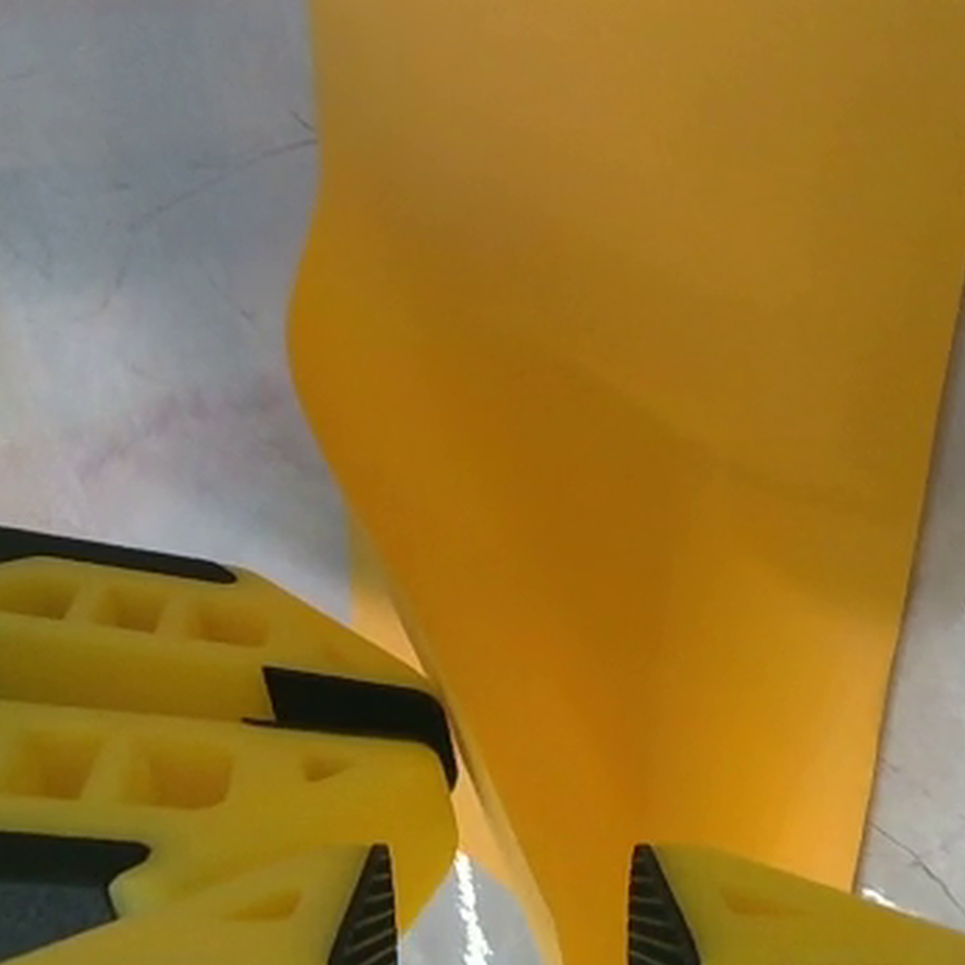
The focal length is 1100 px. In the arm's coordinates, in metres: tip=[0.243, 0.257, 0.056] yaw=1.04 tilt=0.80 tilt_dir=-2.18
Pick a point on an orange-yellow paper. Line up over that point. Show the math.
Orange-yellow paper: pixel (657, 73)
Going straight down, the gripper lands at: (801, 686)
Offset right in the picture ≈ -0.023 m
Offset up in the picture ≈ 0.063 m
Picture right, in the arm's axes = (cos(yaw), sin(yaw)) = (cos(1.04), sin(1.04)) = (0.506, 0.862)
Picture up, in the arm's axes = (-sin(yaw), cos(yaw)) = (-0.862, 0.506)
Move = offset right × picture right + offset up × picture up = -0.023 × (0.506, 0.862) + 0.063 × (-0.862, 0.506) = (-0.066, 0.012) m
Target = tip + move = (0.243, 0.257) + (-0.066, 0.012) = (0.177, 0.269) m
Distance to move = √((-0.066)² + 0.012²) = 0.067 m
Lined up to begin with (within 0.02 m)? 0.067 ≥ 0.02, so no
